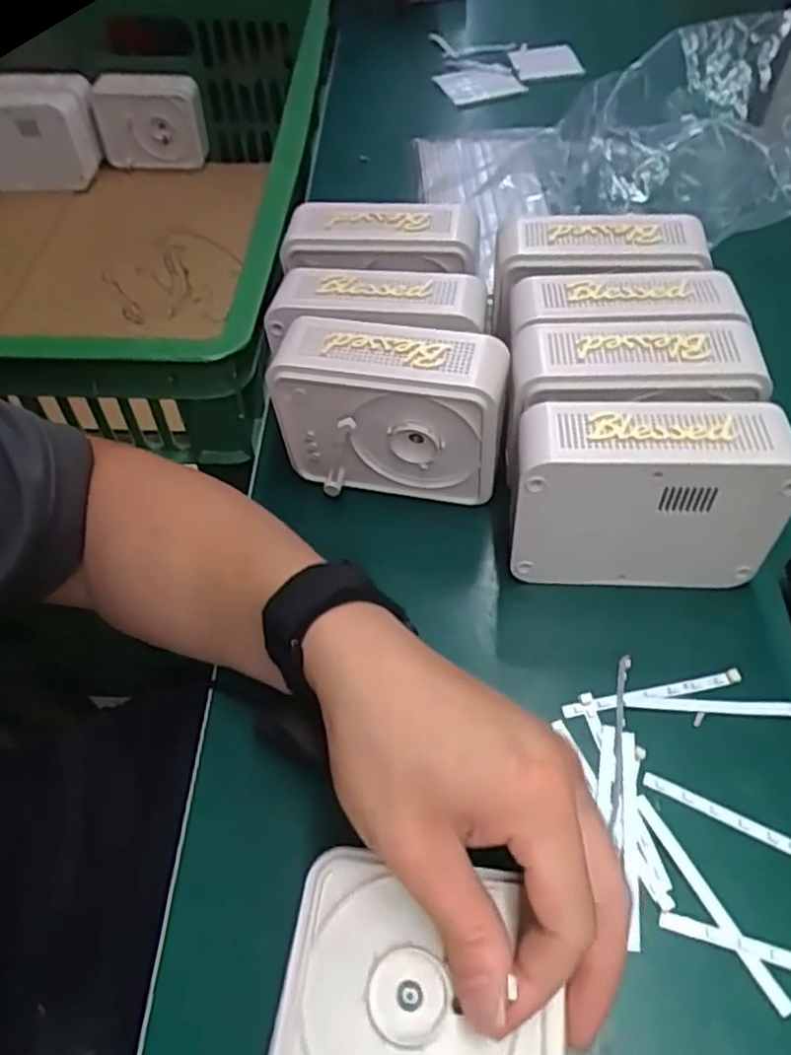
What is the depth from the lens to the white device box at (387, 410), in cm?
39.2
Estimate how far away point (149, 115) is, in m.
0.85
